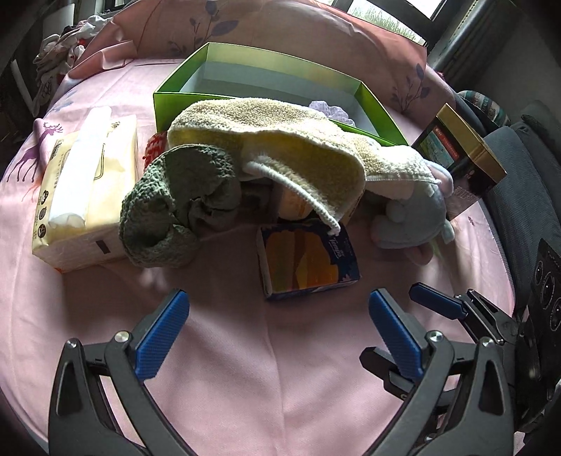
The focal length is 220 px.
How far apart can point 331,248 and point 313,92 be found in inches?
11.84

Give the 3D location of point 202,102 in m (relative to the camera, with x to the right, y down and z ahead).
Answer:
(-0.052, -0.084, 0.118)

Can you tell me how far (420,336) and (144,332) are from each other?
0.110 m

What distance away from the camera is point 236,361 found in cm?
12.1

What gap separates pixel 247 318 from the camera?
5.48 inches

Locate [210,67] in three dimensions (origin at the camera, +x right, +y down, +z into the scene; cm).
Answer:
(-11.6, -26.3, 26.2)

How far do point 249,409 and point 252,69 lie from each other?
41.6 cm

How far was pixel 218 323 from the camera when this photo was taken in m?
0.132

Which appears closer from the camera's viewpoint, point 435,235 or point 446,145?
point 435,235

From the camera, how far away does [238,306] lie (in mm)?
142

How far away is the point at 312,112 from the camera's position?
14.8 cm

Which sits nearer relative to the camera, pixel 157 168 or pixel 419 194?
pixel 157 168

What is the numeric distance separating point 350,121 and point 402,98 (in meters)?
0.435

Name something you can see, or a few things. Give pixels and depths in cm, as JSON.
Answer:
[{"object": "towel", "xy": [280, 140], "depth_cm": 11.4}, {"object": "green box", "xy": [267, 87], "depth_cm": 31.0}, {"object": "green cloth", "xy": [168, 210], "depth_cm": 10.9}, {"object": "pink sheet", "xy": [245, 368], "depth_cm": 12.0}, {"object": "blue carton", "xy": [308, 259], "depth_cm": 14.9}]

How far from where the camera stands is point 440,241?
0.254 metres

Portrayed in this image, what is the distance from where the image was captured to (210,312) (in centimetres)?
13.4

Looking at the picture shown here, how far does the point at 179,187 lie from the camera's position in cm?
11.3

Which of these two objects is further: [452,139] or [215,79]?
[215,79]
